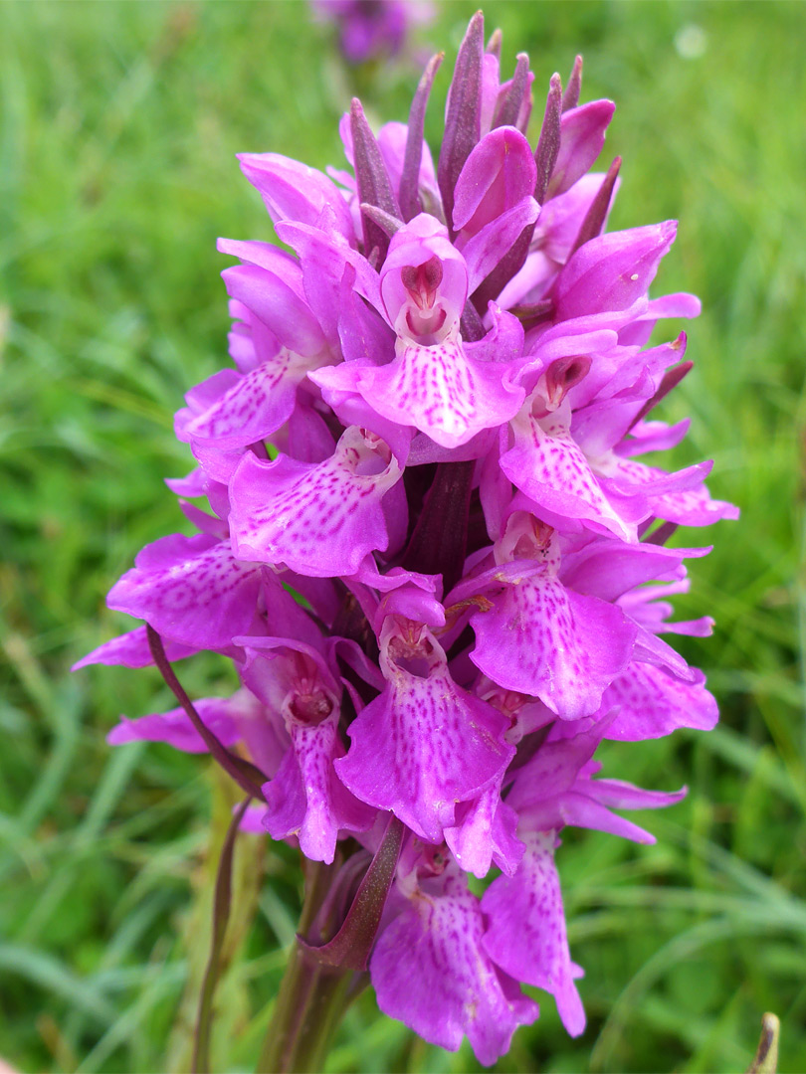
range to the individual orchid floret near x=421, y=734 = 9.4 centimeters
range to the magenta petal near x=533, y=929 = 10.3 centimeters
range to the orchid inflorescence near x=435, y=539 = 9.6 centimeters
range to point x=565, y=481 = 9.3 centimeters
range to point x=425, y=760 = 9.3 centimeters
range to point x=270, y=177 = 10.2 centimeters
